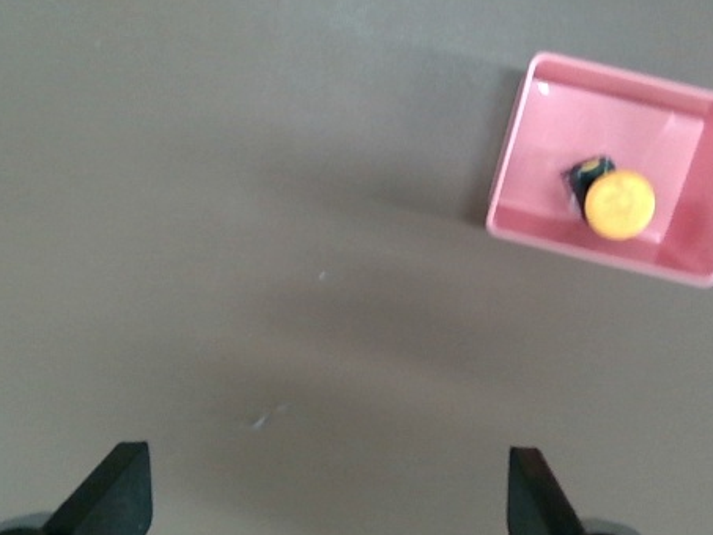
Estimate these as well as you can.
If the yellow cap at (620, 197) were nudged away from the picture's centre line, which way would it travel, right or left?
Right
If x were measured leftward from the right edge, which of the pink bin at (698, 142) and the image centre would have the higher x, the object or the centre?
The centre
